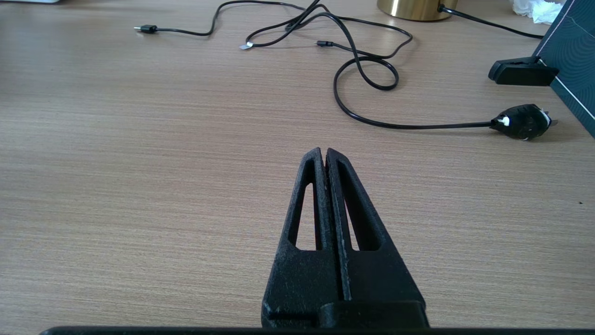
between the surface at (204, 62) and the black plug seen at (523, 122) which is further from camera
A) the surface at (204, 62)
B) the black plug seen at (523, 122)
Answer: A)
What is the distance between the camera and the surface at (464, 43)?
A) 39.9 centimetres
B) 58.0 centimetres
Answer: A)
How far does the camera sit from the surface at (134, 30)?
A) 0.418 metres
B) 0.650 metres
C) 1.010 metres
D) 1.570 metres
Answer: A)
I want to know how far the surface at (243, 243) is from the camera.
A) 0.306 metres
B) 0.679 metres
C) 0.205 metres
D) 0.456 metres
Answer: C)
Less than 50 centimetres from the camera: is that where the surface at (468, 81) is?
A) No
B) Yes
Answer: B)
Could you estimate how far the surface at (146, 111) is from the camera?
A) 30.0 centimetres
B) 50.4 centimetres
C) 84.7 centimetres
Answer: A)
